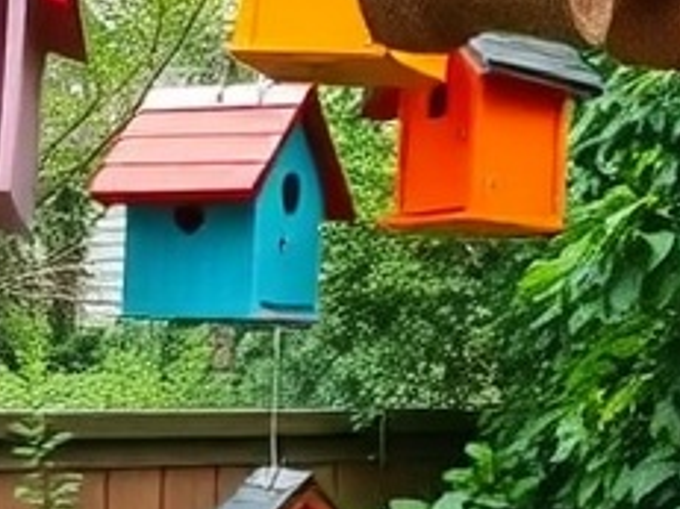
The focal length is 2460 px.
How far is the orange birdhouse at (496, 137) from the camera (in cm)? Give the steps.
Edges: (369, 99), (584, 99)
Actual size ≈ 23.2 cm
Apparent size = 584 - 369 = 215 px
Depth = focal length · actual size / apparent size = 2460 · 23.2 / 215 = 265.5 cm
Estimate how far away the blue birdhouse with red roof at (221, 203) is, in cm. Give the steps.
Edges: (89, 193), (351, 193)
Actual size ≈ 31.1 cm
Apparent size = 351 - 89 = 262 px
Depth = focal length · actual size / apparent size = 2460 · 31.1 / 262 = 292.0 cm
